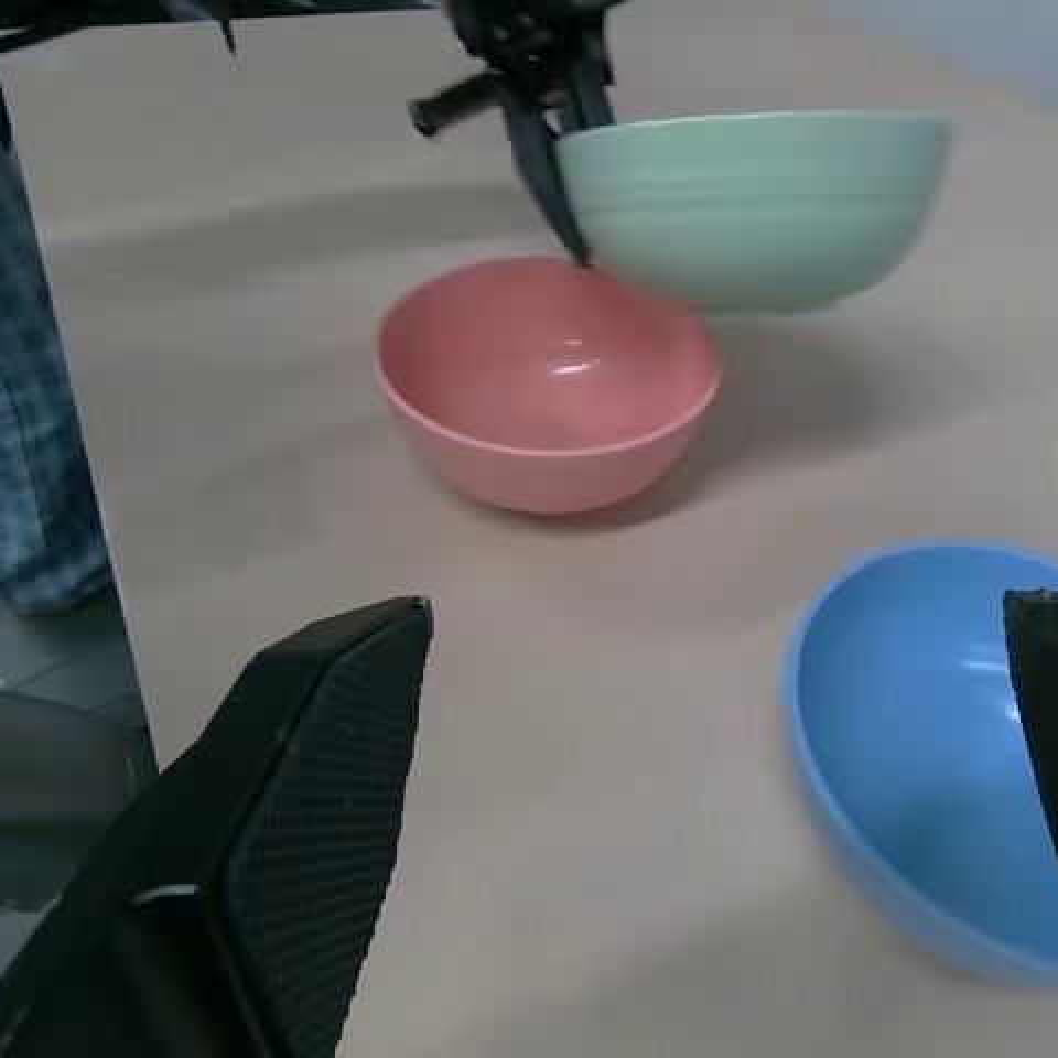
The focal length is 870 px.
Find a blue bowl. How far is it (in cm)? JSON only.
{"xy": [913, 765], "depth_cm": 25.6}
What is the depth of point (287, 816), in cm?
6.4
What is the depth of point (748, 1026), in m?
0.213
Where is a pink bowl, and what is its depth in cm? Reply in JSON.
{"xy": [547, 384], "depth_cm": 38.3}
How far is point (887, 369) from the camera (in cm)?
42.6
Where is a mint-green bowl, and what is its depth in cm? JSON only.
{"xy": [743, 210], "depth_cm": 26.3}
